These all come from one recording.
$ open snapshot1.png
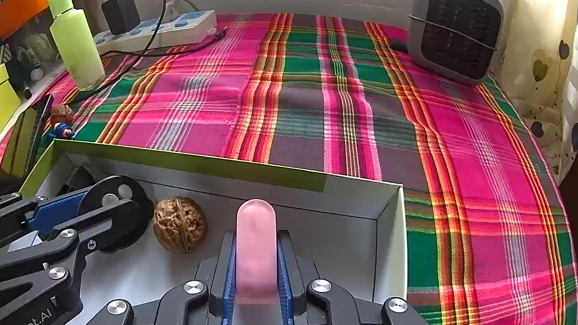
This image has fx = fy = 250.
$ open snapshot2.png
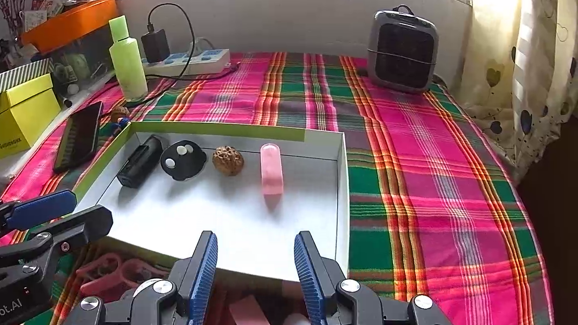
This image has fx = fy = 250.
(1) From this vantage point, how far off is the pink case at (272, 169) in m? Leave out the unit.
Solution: 0.213
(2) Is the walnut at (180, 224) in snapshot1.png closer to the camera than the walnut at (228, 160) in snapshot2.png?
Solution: yes
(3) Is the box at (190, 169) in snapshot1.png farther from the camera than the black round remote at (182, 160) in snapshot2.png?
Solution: no
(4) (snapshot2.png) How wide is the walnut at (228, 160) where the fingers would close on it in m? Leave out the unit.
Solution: 0.031
